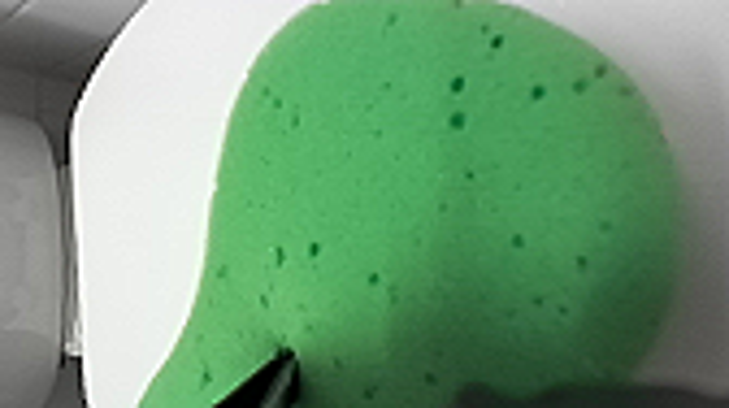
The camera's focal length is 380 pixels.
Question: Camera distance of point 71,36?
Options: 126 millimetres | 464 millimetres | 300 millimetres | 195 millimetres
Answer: 464 millimetres

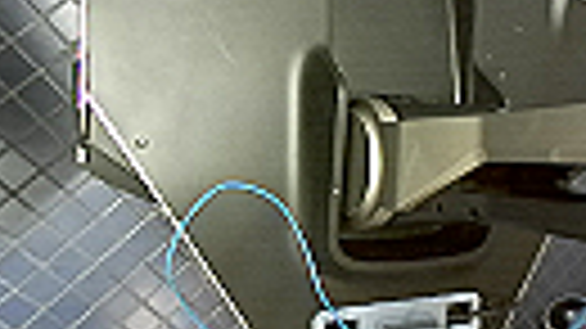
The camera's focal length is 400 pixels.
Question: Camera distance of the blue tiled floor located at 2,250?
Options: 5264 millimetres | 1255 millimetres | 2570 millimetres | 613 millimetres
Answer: 613 millimetres

